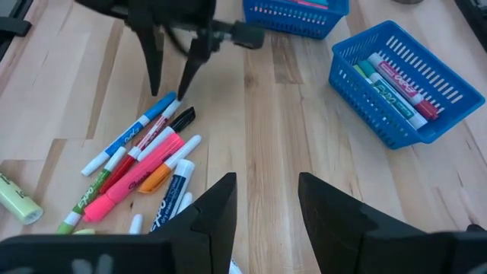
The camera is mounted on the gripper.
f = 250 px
Cutting the print down the middle and keeping only the right piece, would you still have most of the white-and-blue marker at 160,106?
No.
To push the white-and-blue marker at 160,106 toward the green-and-white marker at 71,223, which side of the white-and-blue marker at 160,106 does my hand go on, left or right, from the camera's view?
Right.
In standard image coordinates, is the x value of the green cap at 364,64 greater than half the image width?
Yes.
If this photo were printed on thin paper and viewed from the printed side, on which side would the green cap at 364,64 be: left or right?
Right.
Which way should the green-and-white marker at 71,223 slide to reach the nearer side edge of the photo, right or left?
Left.
